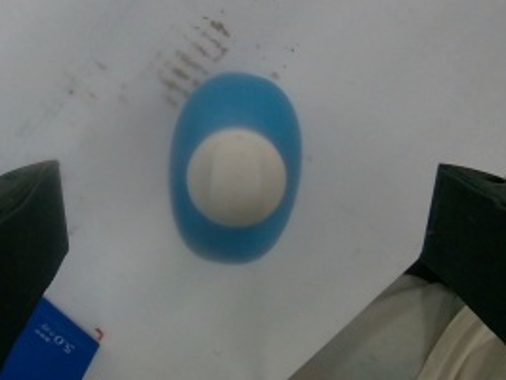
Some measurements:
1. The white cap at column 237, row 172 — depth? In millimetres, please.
129mm
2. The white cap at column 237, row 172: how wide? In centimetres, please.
3cm
